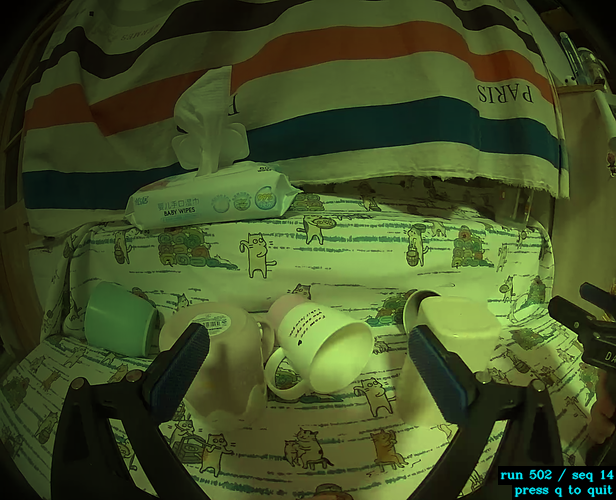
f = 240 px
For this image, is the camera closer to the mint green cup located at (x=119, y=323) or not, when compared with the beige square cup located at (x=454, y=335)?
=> nope
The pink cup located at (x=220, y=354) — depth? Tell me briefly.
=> Roughly 0.141 m.
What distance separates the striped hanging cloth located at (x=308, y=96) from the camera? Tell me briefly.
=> Roughly 0.273 m from the viewpoint.
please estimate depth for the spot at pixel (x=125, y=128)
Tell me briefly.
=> Roughly 0.233 m from the viewpoint.
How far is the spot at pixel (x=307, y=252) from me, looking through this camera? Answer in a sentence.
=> I'd say 0.267 m.
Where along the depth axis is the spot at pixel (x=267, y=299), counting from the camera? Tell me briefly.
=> 0.277 m from the camera.
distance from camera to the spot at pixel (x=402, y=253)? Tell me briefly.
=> Maybe 0.279 m.
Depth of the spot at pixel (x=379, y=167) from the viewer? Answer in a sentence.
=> It's roughly 0.311 m from the lens.
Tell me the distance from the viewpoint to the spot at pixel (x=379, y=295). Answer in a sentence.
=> I'd say 0.300 m.
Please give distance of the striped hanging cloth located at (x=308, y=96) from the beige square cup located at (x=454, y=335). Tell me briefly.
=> 0.324 m
